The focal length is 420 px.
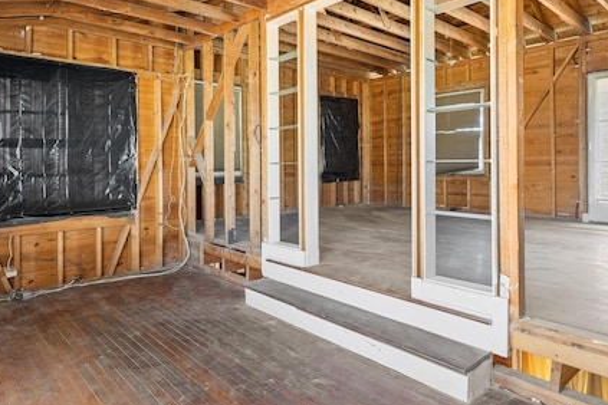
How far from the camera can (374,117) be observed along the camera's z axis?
9.14 m

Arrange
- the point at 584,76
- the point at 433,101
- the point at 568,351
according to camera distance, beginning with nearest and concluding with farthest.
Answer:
the point at 568,351, the point at 433,101, the point at 584,76

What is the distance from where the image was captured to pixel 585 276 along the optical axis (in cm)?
384

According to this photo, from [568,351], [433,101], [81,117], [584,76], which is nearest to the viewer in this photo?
[568,351]

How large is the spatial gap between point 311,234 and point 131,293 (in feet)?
7.23

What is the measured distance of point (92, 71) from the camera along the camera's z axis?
4979 mm

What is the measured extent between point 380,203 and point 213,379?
6819 mm

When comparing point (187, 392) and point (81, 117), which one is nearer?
point (187, 392)

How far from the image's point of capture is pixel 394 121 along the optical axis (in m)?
8.82

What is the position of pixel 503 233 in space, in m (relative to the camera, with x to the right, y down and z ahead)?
(1.26, 0.18, 2.84)

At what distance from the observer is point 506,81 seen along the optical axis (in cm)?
276

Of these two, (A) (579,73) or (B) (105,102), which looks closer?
(B) (105,102)

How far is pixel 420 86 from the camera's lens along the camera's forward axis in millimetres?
3242

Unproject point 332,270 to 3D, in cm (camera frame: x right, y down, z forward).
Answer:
(26, 63, 410)

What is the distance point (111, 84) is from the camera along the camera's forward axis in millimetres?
5162

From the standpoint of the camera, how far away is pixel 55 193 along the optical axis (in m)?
4.76

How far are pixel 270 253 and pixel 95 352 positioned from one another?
6.34 feet

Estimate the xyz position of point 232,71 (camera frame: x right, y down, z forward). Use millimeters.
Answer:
(-906, -1649, 5093)

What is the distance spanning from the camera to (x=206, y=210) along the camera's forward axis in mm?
5627

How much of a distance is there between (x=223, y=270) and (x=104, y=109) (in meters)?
2.57

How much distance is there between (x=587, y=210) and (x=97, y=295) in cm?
698

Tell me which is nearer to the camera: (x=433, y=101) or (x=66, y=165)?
(x=433, y=101)

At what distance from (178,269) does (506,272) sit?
14.0ft
